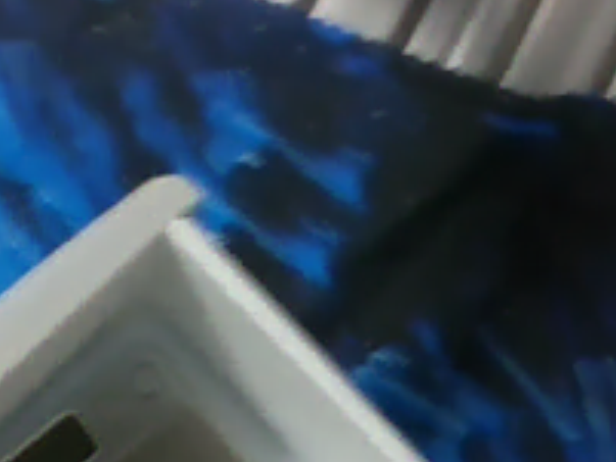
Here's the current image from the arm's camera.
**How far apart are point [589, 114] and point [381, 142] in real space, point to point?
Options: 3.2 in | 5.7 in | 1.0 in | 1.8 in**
3.2 in

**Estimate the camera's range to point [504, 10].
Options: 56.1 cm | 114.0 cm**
56.1 cm

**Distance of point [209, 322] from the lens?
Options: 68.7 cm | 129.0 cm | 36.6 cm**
36.6 cm

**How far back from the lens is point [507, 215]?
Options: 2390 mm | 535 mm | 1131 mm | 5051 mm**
535 mm

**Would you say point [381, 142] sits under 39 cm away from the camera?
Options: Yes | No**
No

